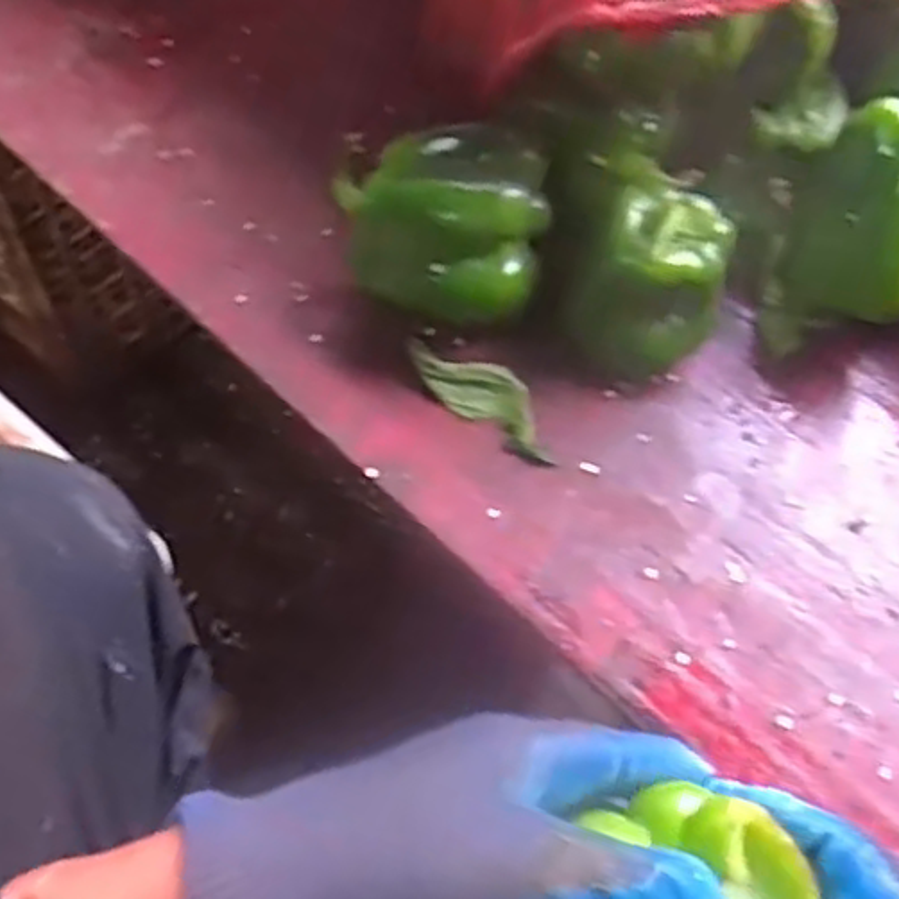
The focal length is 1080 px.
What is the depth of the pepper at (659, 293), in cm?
51.8
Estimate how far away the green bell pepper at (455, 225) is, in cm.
53.2
